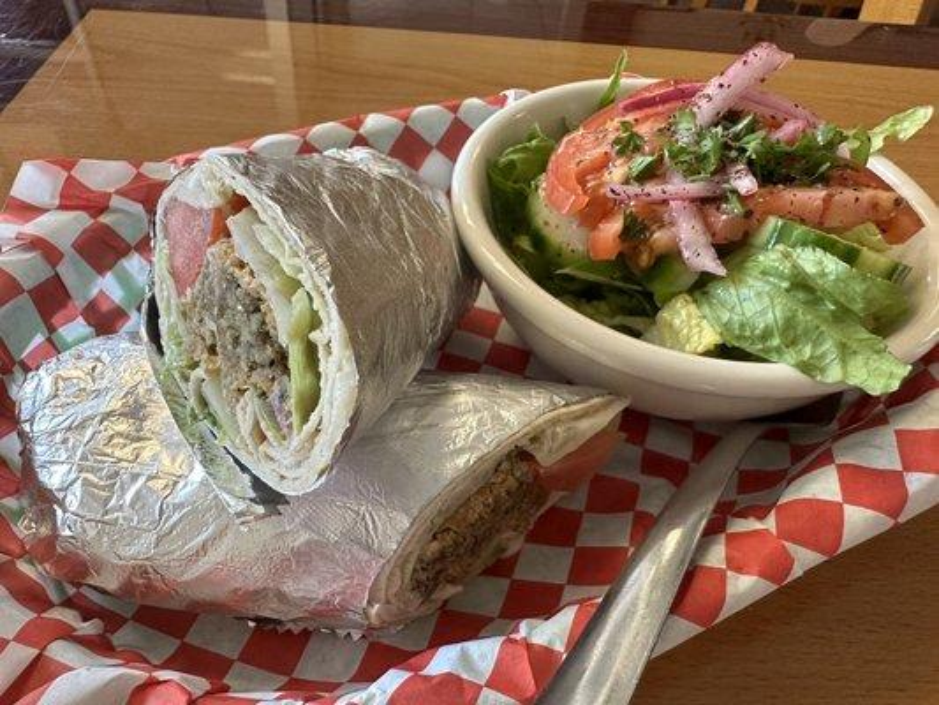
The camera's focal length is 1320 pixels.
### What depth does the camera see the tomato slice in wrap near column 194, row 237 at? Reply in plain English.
Close to 0.306m.

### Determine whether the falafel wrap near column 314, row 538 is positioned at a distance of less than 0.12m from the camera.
no

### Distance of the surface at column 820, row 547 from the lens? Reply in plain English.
It's roughly 0.297m from the lens.

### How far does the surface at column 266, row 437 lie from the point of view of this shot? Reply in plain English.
It's roughly 0.296m from the lens.

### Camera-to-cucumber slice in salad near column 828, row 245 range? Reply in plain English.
Estimated at 0.313m.

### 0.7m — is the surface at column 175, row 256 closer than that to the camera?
yes

